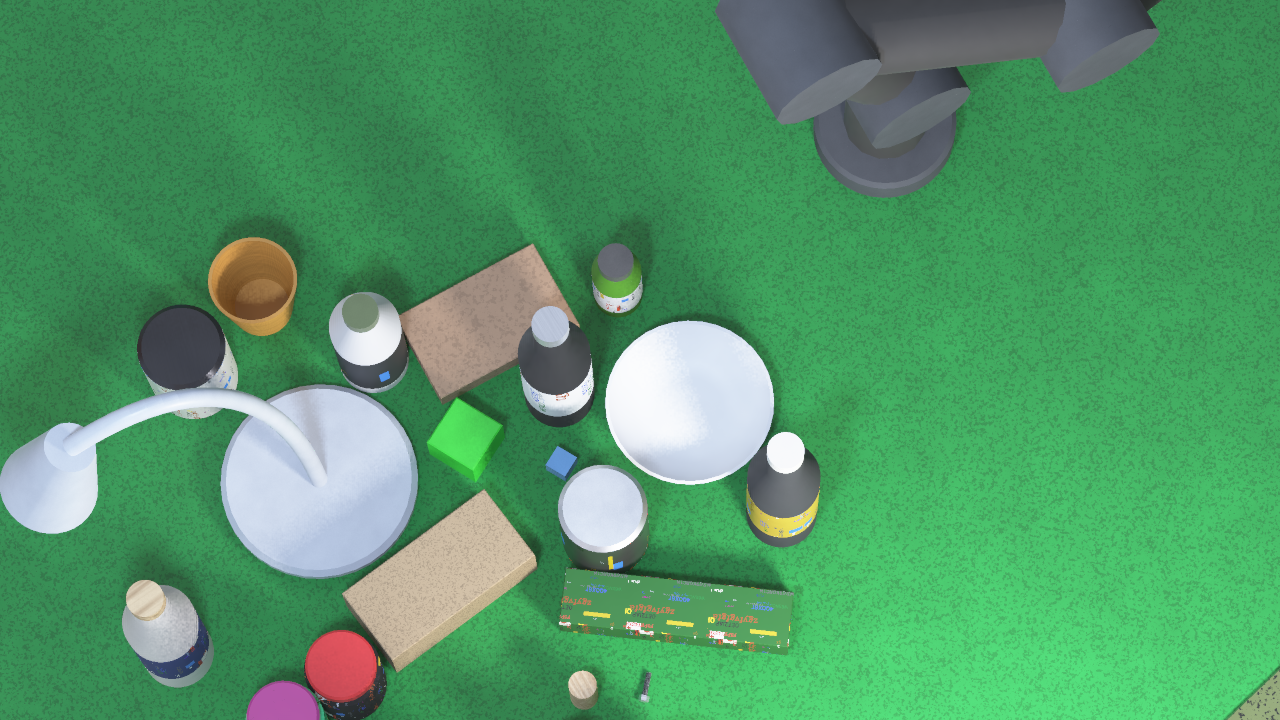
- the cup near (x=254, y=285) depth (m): 3.86
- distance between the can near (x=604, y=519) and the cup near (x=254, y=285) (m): 0.40
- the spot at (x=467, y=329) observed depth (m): 3.83
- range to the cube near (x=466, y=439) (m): 3.78
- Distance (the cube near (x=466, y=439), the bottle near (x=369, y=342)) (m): 0.13
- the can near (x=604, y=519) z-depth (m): 3.69
